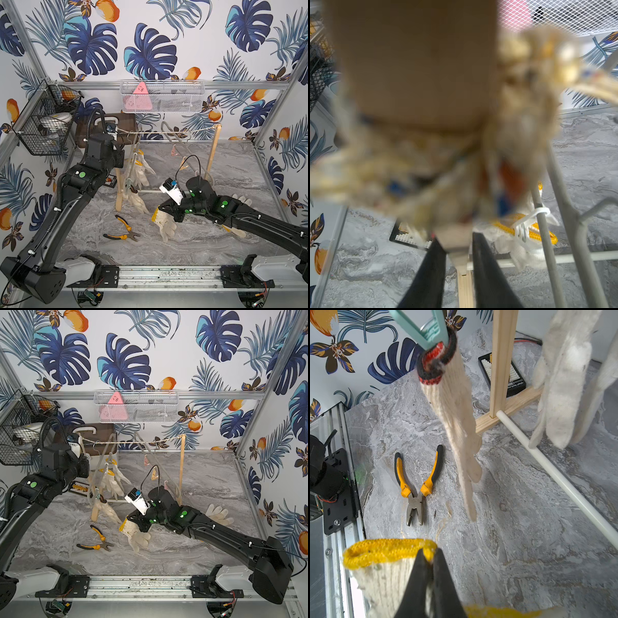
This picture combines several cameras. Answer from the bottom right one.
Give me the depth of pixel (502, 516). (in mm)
It's roughly 297 mm from the lens.

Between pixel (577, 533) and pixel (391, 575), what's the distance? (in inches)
Around 10.9 in.

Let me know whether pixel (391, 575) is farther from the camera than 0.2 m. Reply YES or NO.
NO

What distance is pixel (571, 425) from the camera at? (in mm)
Roughly 223 mm.

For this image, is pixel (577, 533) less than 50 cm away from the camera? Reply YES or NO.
YES

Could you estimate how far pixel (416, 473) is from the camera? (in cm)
Its depth is about 35.5 cm.

